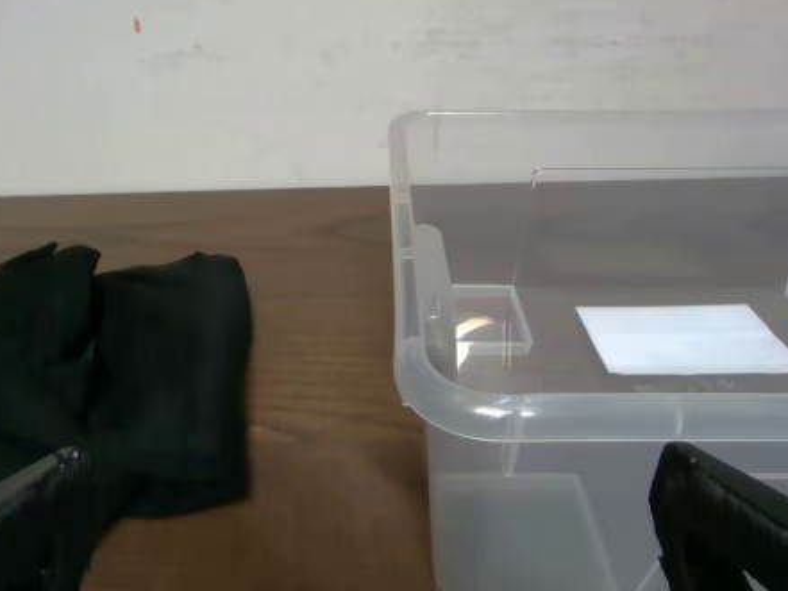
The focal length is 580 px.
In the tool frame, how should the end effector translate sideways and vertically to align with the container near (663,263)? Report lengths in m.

0.218 meters to the right; 0.107 meters down.

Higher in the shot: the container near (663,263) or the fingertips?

The container near (663,263).

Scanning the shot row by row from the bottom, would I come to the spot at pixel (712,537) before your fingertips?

Yes.

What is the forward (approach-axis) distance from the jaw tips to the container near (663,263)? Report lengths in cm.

30.8 centimeters.

